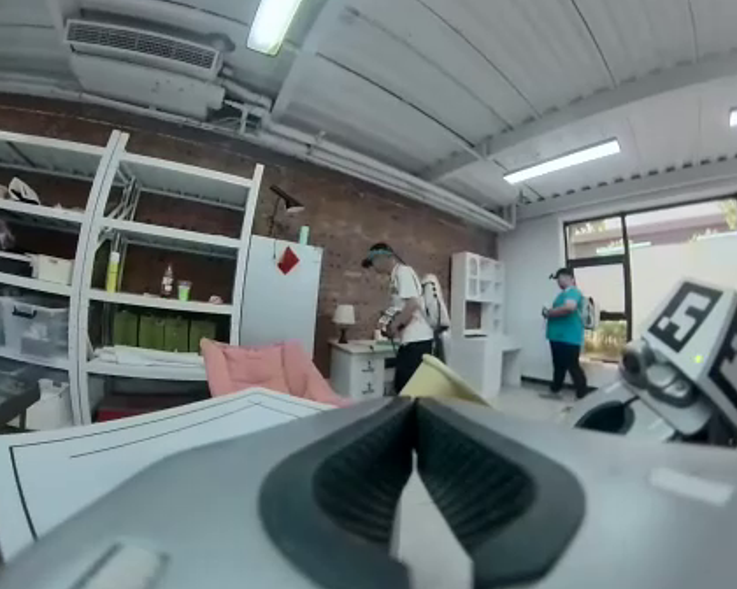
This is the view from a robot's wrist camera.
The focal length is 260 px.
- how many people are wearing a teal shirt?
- just one
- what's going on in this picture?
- it's a wide view from a gripper in a room with a brick wall, white shelves and a pink chair, with two people standing further back.
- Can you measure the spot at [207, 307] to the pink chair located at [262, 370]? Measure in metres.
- 0.54 m
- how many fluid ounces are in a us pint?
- there are 16 us fluid ounces in a us pint.
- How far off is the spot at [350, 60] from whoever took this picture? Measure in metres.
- 1.65 m
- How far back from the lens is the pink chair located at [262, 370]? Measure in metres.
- 1.56 m
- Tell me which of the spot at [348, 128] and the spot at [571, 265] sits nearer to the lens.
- the spot at [348, 128]
